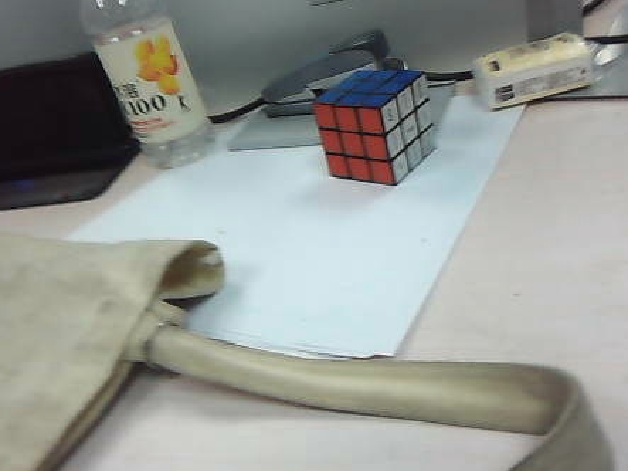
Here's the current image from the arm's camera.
Q1. please estimate depth for point 587,155
In millimetres, please. A rough figure will do.
A1. 403 millimeters

Q2. Which lies at the greater depth: point 532,196 or point 535,33?
A2. point 535,33

Q3. Compute the depth of point 598,73 in camera coordinates. In millimetres, please. A rough figure will do.
A3. 490 millimeters

